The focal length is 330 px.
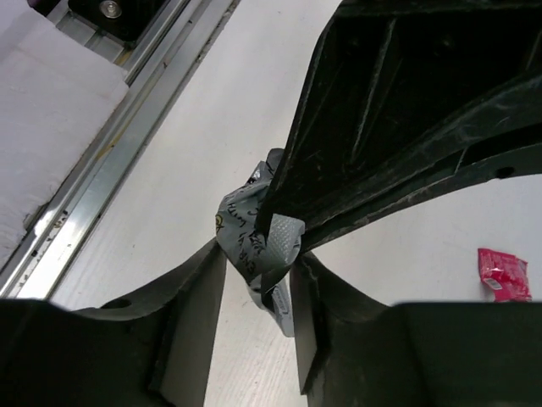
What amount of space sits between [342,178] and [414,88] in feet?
0.12

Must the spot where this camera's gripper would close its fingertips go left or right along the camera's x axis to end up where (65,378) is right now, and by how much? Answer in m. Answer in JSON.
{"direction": "left", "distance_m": 0.017}

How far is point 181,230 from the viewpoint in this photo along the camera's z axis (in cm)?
31.9

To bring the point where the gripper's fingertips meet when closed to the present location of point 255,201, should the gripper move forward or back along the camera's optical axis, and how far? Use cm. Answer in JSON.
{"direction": "back", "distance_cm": 2.7}

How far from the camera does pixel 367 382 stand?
0.138 feet

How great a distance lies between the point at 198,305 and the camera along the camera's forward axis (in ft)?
0.29

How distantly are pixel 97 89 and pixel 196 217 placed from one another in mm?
156

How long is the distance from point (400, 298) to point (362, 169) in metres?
0.34

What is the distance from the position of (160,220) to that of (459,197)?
1.327ft

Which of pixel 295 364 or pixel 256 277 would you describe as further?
pixel 295 364

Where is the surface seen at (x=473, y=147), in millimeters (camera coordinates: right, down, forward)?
(63, -19, 102)

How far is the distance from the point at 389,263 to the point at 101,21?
1.342ft

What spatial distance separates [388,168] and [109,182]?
0.28 metres

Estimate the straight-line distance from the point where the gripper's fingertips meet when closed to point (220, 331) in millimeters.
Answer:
196

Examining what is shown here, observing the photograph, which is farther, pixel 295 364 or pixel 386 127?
pixel 295 364

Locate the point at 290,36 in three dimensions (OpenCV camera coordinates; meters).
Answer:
(0.024, -0.217, 0.416)

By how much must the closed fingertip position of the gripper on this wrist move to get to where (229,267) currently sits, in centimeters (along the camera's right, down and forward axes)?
(-3.5, 4.2, 17.9)

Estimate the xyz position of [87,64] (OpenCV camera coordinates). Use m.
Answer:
(-0.178, -0.140, 0.318)

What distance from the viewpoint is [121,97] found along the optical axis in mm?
322

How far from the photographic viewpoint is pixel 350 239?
387 millimetres

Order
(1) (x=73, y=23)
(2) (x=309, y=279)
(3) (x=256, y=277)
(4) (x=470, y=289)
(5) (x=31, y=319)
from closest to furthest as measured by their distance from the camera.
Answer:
(5) (x=31, y=319) < (2) (x=309, y=279) < (3) (x=256, y=277) < (1) (x=73, y=23) < (4) (x=470, y=289)

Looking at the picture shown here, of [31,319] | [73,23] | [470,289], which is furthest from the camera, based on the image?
[470,289]

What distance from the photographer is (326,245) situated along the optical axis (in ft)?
1.23

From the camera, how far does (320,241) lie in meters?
0.12

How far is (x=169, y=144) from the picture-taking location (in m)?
0.33

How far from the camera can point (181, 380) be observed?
73 mm

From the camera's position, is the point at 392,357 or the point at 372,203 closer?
the point at 392,357
